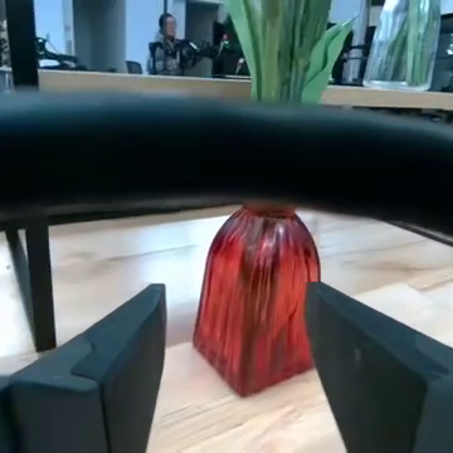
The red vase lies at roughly 189 mm from the camera.
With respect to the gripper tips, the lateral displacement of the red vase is 18 mm right.
